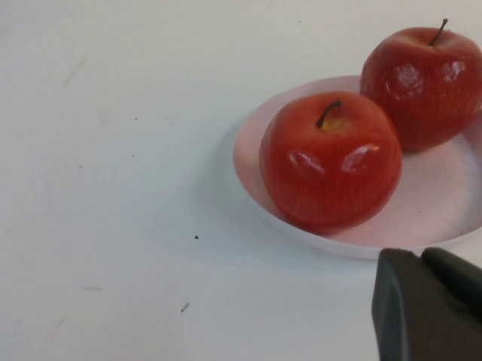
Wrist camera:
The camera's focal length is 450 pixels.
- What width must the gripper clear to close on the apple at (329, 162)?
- 7.5 centimeters
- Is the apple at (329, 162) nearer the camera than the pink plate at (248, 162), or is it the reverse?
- the apple
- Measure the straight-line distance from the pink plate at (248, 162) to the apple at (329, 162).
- 11.0 centimeters
